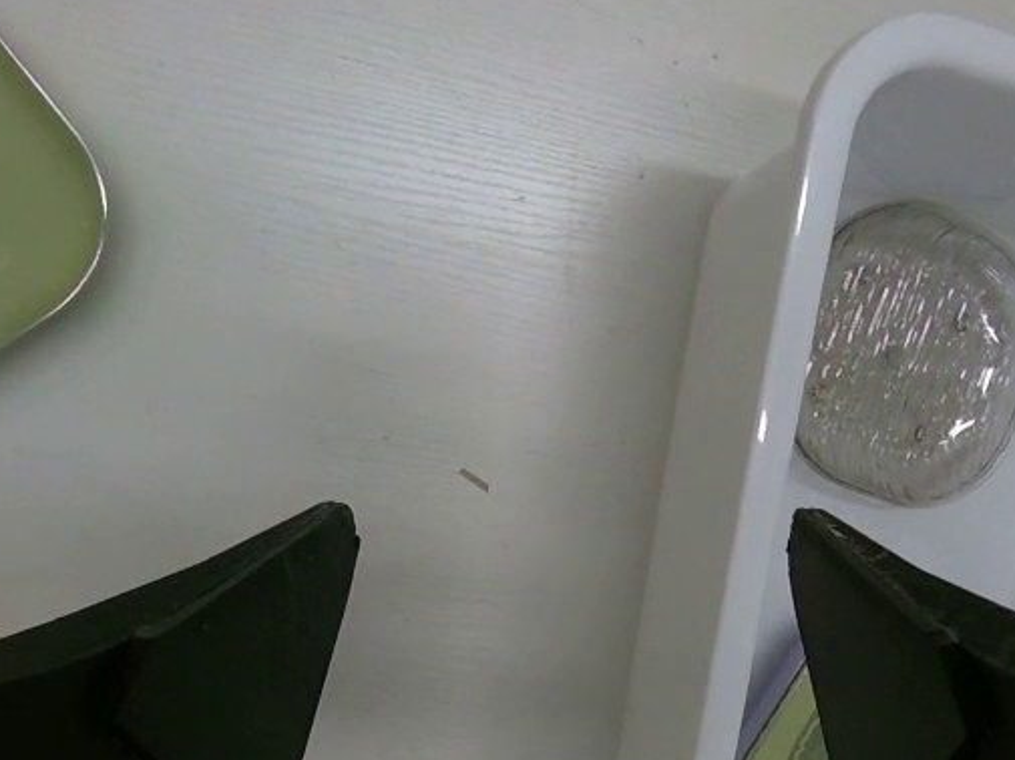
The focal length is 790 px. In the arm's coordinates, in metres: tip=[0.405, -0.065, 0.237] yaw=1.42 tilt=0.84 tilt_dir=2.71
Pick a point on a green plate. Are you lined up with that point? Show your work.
Green plate: at (37, 198)
Spot straight below the gripper: (446, 431)
Gap right in the image ≈ -0.159 m
Gap up in the image ≈ 0.096 m
Image right, in the arm's axes = (cos(yaw), sin(yaw)) = (cos(1.42), sin(1.42)) = (0.150, 0.989)
Image up, in the arm's axes = (-sin(yaw), cos(yaw)) = (-0.989, 0.150)
Move = gap right × image right + gap up × image up = -0.159 × (0.150, 0.989) + 0.096 × (-0.989, 0.150) = (-0.119, -0.143) m
New position = tip + move = (0.405, -0.065) + (-0.119, -0.143) = (0.286, -0.208) m
Distance to move = √((-0.119)² + (-0.143)²) = 0.186 m
Lined up (within 0.02 m)? 0.186 ≥ 0.02, so no
